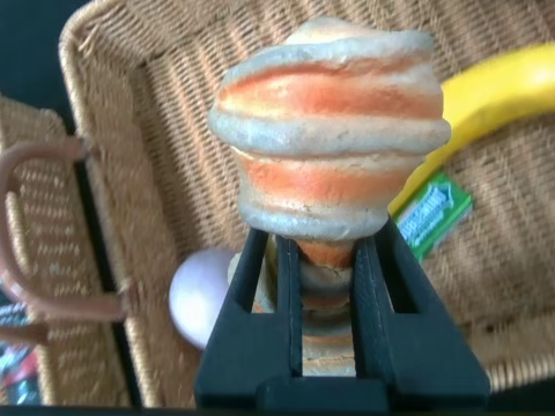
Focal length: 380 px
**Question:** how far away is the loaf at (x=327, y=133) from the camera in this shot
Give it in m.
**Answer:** The depth is 0.081 metres.

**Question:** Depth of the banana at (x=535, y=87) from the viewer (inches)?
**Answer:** Maybe 7.5 inches.

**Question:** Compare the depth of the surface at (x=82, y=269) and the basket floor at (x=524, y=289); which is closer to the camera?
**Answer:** The basket floor at (x=524, y=289) sits closer.

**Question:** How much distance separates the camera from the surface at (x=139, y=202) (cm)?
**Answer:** The camera is 27.5 centimetres from the surface at (x=139, y=202).

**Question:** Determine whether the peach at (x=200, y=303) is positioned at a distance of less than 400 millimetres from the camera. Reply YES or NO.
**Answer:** YES

